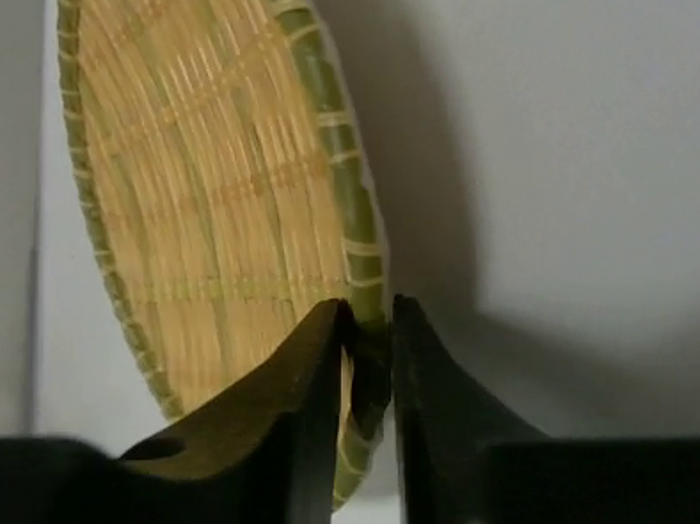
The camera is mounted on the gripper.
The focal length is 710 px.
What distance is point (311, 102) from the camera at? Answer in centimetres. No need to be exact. About 13 cm.
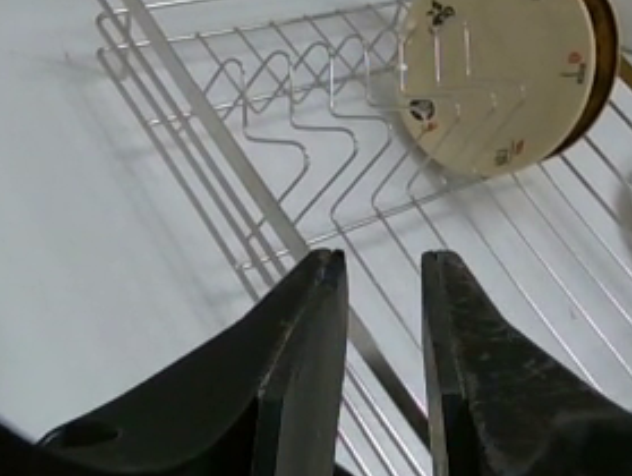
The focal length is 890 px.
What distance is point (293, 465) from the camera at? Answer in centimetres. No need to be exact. About 10 cm.
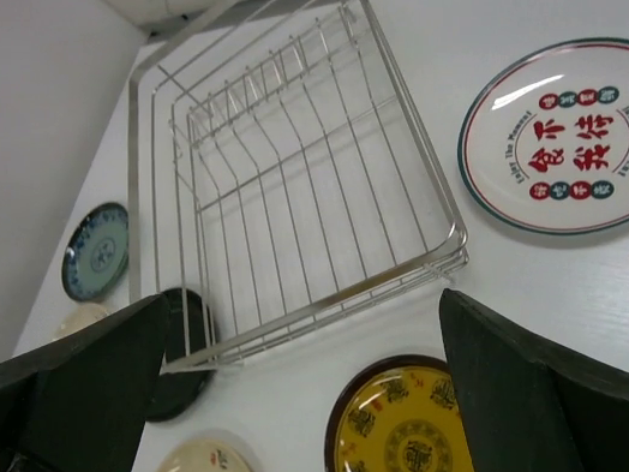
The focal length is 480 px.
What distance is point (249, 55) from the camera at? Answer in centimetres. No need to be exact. About 68 cm.
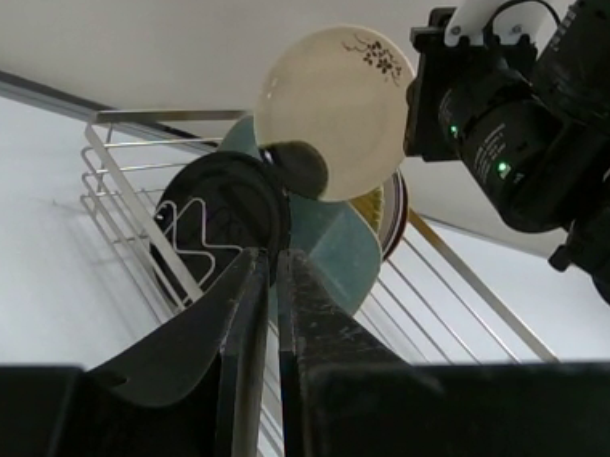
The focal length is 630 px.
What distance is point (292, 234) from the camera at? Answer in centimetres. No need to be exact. About 54 cm.
